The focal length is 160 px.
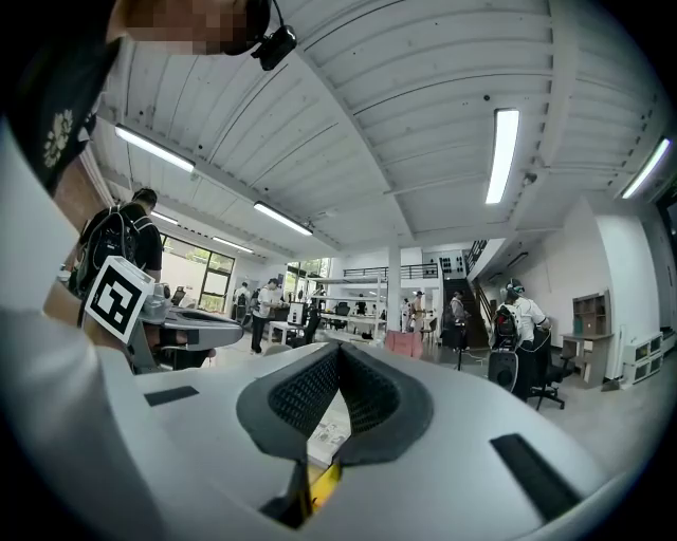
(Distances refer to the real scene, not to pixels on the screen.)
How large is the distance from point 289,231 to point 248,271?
2.38m

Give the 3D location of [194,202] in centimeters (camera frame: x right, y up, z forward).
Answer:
(-324.8, 143.9, 273.2)

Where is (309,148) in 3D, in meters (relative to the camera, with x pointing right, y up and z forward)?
(-0.362, 1.405, 1.649)

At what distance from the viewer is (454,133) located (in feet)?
3.81

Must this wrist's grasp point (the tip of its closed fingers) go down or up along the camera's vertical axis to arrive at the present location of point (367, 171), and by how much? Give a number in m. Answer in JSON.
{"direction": "up", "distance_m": 1.305}

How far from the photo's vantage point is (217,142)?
1.46m

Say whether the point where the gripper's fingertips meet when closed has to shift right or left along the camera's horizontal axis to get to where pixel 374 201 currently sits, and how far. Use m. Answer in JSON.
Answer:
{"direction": "right", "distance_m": 0.564}

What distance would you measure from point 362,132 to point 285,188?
1544 mm

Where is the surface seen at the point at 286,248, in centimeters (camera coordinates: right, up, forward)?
(-178.9, 59.9, 519.9)

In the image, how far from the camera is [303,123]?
1332mm

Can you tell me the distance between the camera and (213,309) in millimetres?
4695

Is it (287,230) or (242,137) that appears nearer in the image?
(242,137)

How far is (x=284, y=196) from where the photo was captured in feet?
8.50

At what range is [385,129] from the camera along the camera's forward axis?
132.3 cm

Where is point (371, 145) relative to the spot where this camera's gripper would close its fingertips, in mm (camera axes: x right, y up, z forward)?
(361, 1410, 1430)

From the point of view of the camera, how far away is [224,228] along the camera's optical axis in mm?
3668

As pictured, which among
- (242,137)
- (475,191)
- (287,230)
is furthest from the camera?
(287,230)

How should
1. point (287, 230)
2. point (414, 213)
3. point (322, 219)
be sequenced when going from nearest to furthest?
point (414, 213) → point (322, 219) → point (287, 230)

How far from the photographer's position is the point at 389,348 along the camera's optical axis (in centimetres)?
267.7

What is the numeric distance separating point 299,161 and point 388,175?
1.18 meters

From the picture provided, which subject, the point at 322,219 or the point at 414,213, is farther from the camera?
the point at 322,219

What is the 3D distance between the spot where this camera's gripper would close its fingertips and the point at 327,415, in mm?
635

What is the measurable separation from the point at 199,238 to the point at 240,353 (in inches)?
161.55

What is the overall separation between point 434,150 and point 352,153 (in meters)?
0.94

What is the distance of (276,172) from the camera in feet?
6.76

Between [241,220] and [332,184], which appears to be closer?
[332,184]

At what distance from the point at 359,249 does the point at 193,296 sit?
5.60 metres
